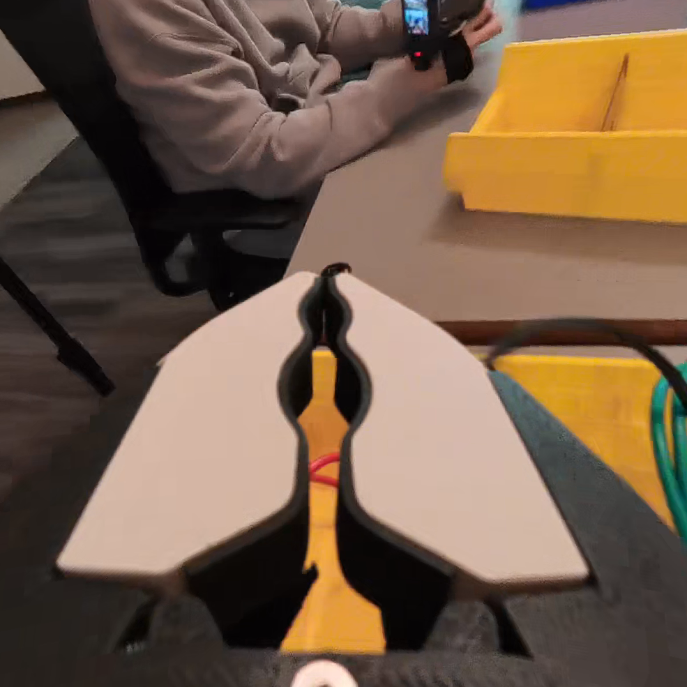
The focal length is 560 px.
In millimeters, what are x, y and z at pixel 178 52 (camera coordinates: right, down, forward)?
(-212, -377, 690)

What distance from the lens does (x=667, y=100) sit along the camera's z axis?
0.62m

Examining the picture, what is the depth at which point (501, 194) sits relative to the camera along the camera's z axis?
0.59 metres

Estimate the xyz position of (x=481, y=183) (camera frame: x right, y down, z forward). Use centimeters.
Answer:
(14.5, -17.3, 58.8)

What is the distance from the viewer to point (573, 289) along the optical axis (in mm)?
516

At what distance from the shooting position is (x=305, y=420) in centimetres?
45.2

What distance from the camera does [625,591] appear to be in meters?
0.07

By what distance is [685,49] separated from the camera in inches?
23.04

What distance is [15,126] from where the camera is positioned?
3.64 m

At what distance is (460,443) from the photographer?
8.4 centimetres

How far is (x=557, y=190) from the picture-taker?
1.833 ft

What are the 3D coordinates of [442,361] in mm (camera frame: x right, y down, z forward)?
(17, 2, 100)
